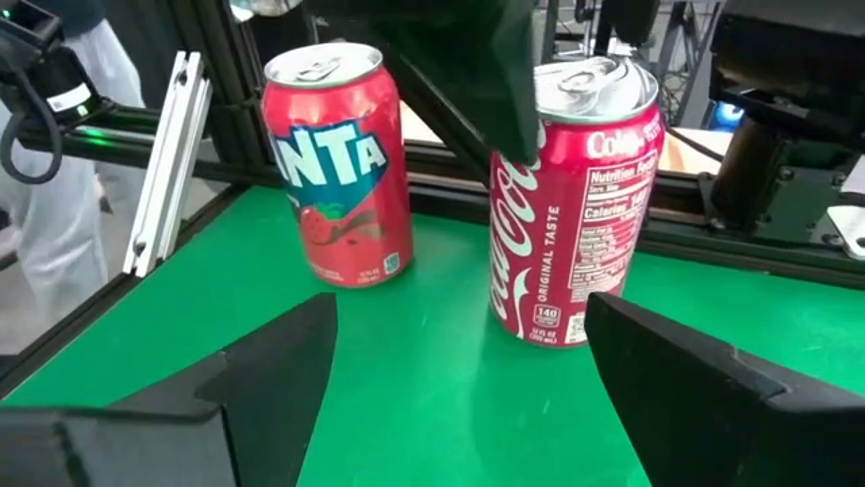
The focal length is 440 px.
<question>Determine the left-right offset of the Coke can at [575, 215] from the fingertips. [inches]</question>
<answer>1.7 inches right to line up with the Coke can at [575, 215].</answer>
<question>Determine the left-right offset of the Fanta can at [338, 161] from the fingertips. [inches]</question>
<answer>2.0 inches left to line up with the Fanta can at [338, 161].</answer>
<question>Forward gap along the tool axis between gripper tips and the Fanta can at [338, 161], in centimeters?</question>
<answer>Approximately 10.2 centimeters.</answer>
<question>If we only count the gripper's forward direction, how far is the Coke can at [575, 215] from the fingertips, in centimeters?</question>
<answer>Looks like 6.0 centimeters.</answer>
